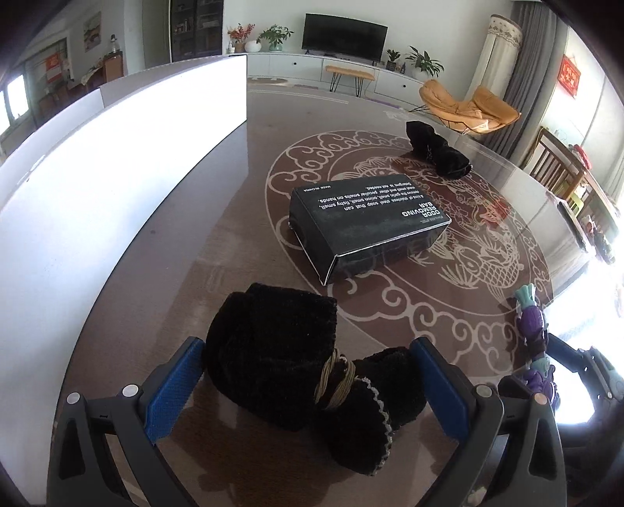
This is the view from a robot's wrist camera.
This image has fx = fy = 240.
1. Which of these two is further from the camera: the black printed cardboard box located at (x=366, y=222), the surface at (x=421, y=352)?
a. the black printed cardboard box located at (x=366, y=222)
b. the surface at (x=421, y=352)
a
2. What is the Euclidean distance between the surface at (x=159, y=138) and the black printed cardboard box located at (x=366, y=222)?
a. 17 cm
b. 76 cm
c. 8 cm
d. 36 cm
a
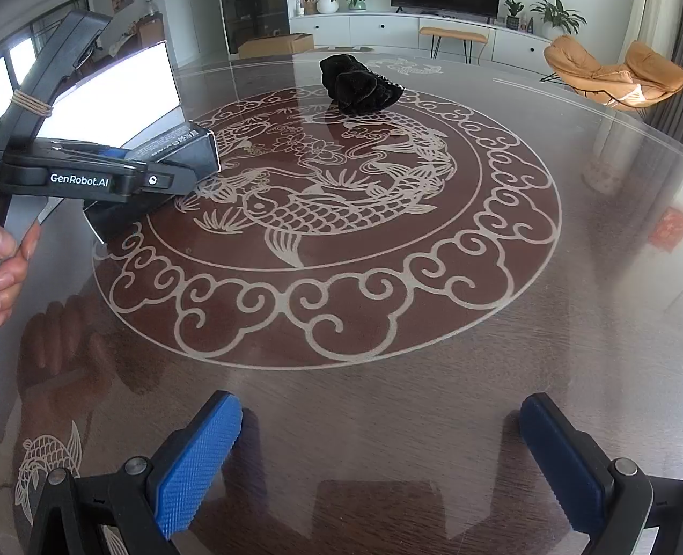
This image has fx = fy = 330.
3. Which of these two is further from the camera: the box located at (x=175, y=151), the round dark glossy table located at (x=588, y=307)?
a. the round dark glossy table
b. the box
b
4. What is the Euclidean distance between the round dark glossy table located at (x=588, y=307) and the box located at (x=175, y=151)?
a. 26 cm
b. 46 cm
a
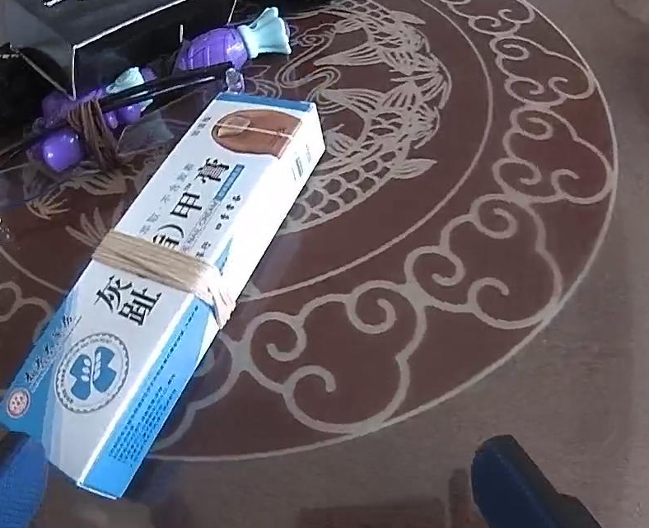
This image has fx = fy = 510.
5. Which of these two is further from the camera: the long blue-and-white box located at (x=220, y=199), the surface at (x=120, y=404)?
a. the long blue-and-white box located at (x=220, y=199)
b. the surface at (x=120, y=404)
a
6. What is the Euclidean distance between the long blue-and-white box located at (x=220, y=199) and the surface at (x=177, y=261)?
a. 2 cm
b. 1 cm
a
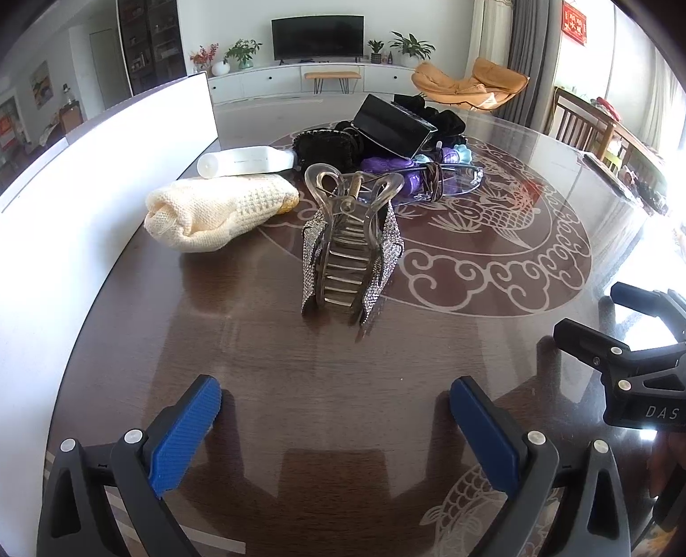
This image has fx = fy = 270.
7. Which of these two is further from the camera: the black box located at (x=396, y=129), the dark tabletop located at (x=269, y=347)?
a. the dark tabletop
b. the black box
b
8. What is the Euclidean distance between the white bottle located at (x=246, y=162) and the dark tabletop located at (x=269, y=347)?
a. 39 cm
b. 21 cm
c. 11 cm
c
